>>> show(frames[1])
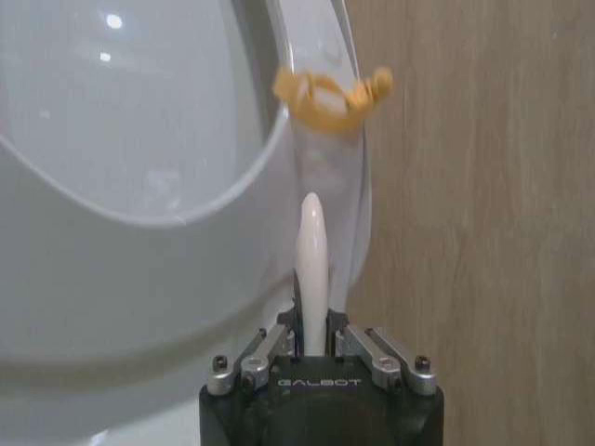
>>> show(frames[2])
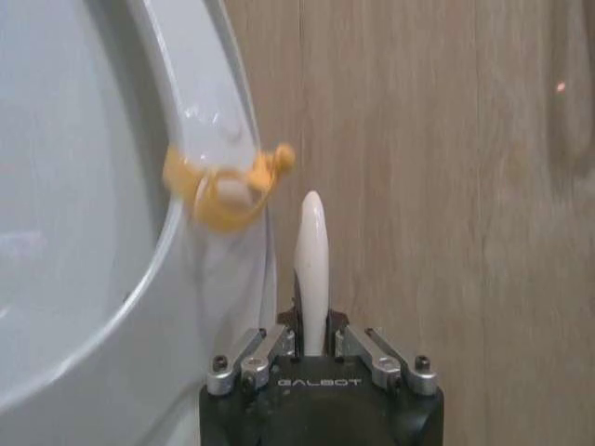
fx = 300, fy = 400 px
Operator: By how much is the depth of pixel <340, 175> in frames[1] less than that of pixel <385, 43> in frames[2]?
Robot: 9.2 inches.
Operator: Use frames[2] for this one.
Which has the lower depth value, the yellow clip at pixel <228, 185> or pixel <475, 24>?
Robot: The yellow clip at pixel <228, 185>.
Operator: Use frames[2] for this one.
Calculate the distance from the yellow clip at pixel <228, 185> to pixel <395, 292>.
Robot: 13.1 inches.
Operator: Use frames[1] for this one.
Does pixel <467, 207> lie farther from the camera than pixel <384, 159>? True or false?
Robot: False.
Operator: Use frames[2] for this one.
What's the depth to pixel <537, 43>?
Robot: 14.7 inches.
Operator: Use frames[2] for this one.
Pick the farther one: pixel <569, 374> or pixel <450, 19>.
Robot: Pixel <450, 19>.
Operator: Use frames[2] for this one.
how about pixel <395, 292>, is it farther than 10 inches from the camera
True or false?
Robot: True.
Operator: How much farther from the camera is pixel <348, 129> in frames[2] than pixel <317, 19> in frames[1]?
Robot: 10.2 inches.
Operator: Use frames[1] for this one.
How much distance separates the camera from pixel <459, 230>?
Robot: 17.6 inches.
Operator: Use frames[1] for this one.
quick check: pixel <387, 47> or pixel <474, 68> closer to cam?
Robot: Pixel <474, 68>.
